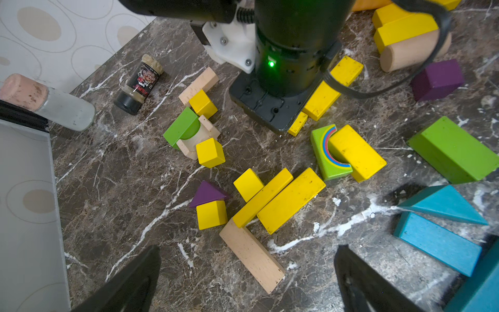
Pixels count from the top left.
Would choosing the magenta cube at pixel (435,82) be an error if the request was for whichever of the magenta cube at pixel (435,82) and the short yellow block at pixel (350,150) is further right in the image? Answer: no
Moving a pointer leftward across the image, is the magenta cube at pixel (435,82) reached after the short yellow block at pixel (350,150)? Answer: no
